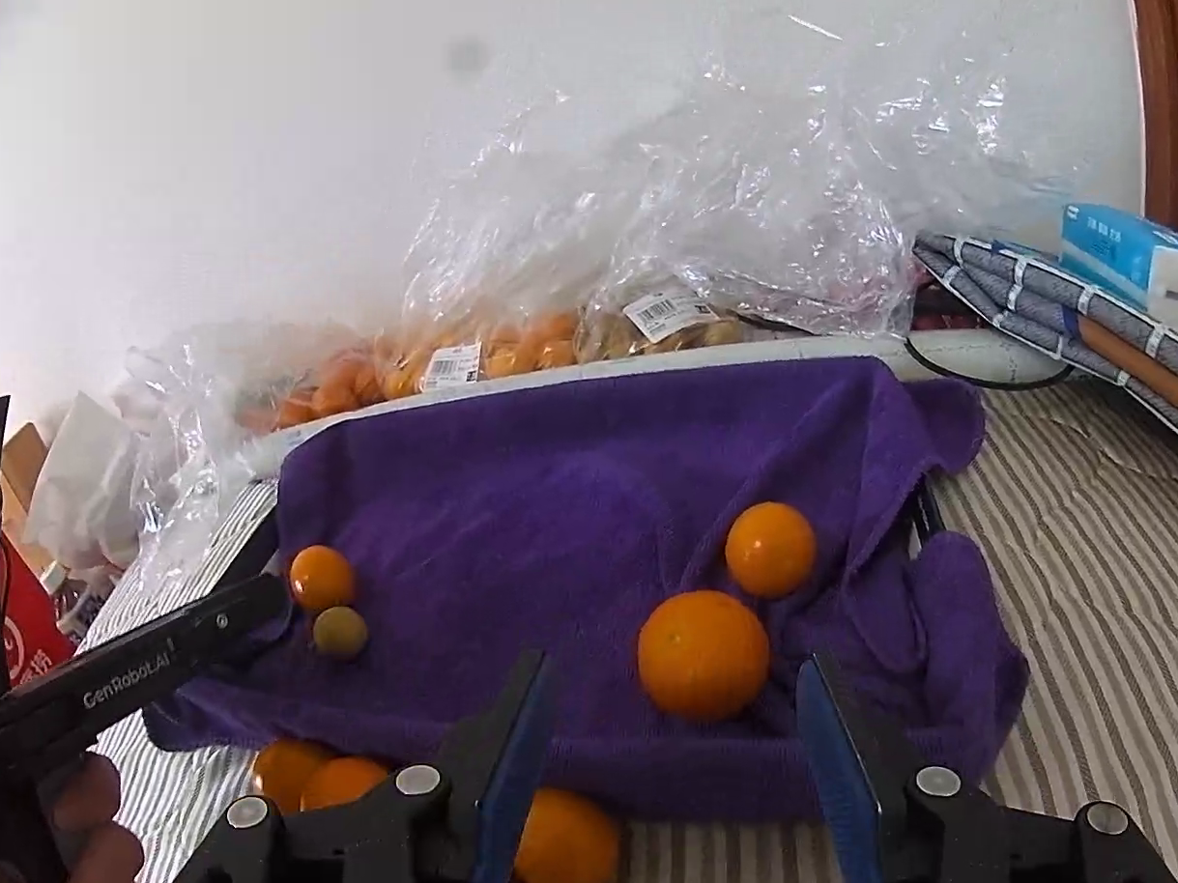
For the green fruit at (340, 631) to have a larger x coordinate than the large orange at (703, 652), which way must the x-axis increase across the image: left or right?

left

Were the wrist camera rolled upside down about its lens axis, would the tissue pack show up to the right or left of the smaller orange at (770, 549)?

left

If the tissue pack should be pushed toward the smaller orange at (770, 549), do the fingers go on its right or left side in the camera image?

right

If the image were flipped horizontally, which would be further left, the large orange at (703, 652) or the green fruit at (340, 631)?

the large orange

If the items were numbered upward starting from the bottom of the picture, which of the large orange at (703, 652) or the tissue pack gets the smaller number?

the large orange

